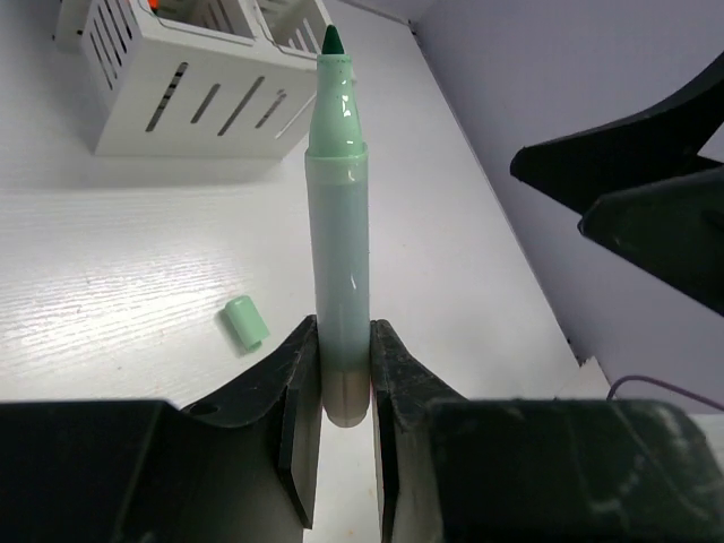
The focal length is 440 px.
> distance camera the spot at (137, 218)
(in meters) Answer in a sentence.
The estimated depth of the spot at (137, 218) from the camera is 0.343 m.
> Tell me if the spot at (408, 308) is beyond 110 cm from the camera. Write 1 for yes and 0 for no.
0
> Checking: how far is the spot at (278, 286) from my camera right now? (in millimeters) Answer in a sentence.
The spot at (278, 286) lies at roughly 407 mm from the camera.
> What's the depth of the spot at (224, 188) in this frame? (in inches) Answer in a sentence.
The depth of the spot at (224, 188) is 16.1 in.
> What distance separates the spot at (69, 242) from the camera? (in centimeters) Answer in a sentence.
The spot at (69, 242) is at a depth of 30.5 cm.
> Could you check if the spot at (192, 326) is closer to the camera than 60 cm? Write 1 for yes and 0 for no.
1
